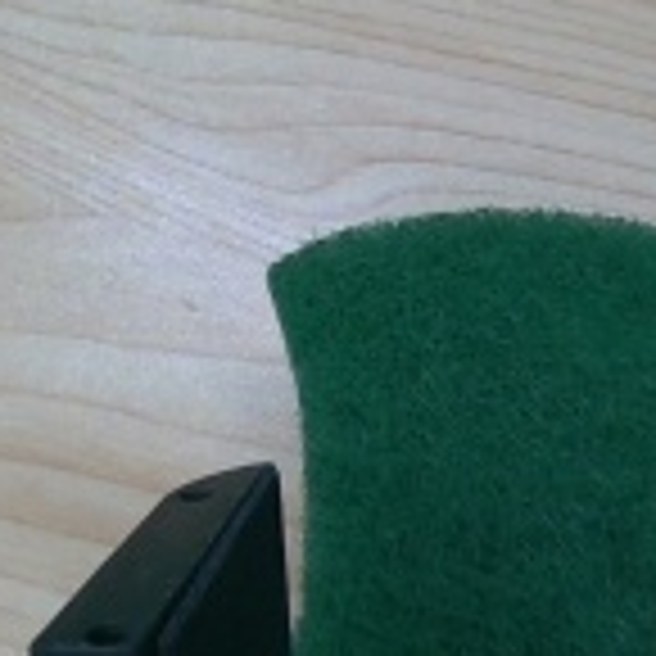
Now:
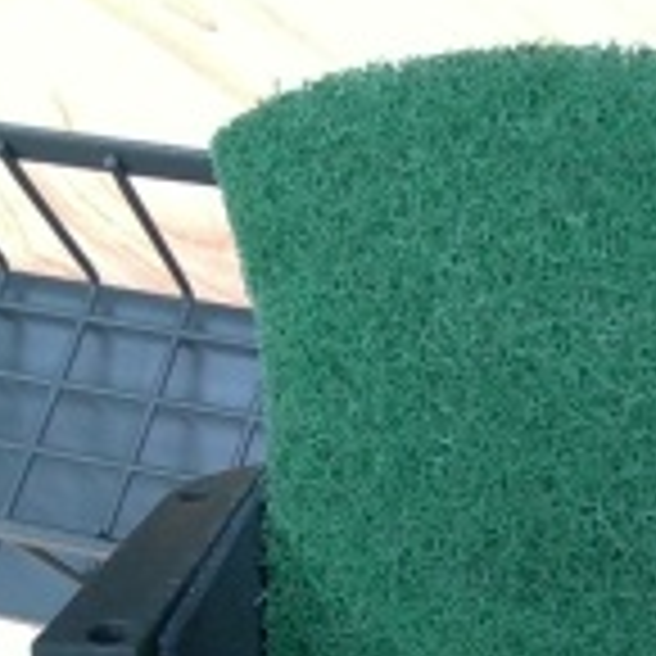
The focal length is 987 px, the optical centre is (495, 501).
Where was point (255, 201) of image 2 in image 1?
moved
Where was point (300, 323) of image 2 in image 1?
moved
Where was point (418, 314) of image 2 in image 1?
moved
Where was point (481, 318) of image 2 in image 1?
moved
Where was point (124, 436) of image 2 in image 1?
out of view
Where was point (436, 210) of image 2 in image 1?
moved
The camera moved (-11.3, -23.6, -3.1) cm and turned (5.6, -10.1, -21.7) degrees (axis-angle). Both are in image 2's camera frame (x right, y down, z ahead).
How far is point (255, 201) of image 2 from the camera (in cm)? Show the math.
Match in image 1: it moved, so can't triangulate
Estimated depth ≈ 8.4 cm
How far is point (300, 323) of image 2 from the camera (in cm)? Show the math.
Match in image 1: it moved, so can't triangulate
Estimated depth ≈ 8.4 cm
